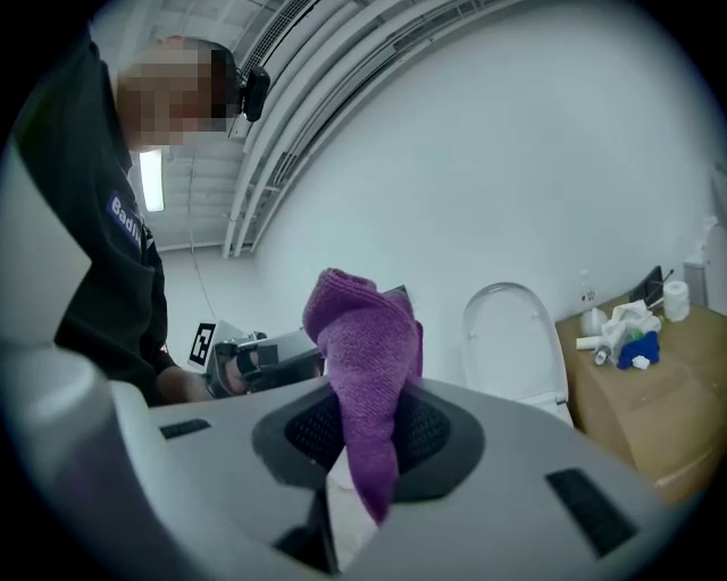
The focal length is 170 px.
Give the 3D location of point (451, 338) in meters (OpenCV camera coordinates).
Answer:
(0.492, 0.300, 0.917)

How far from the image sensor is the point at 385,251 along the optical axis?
107.7 cm

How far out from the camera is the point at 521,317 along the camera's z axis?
510 mm

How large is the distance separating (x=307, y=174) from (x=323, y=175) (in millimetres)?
250

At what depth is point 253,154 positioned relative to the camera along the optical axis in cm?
102.1

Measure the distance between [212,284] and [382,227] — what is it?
2.454 metres

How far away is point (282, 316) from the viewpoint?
2.126m

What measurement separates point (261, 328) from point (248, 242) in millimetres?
1348

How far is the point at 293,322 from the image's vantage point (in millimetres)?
1963

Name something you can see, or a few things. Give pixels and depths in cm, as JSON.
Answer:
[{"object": "cloth", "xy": [366, 352], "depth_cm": 8.0}, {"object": "lid", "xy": [515, 340], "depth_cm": 53.3}]

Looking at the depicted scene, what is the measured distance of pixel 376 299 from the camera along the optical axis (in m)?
0.087

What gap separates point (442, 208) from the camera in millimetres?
826

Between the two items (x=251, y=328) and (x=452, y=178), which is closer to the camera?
(x=452, y=178)

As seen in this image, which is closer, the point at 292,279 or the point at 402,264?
the point at 402,264

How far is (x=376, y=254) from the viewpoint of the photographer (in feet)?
3.680

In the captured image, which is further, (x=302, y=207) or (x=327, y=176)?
(x=302, y=207)

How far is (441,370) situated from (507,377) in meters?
0.466

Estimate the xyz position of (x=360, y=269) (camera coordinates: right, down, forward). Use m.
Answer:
(-0.047, -0.130, 1.220)
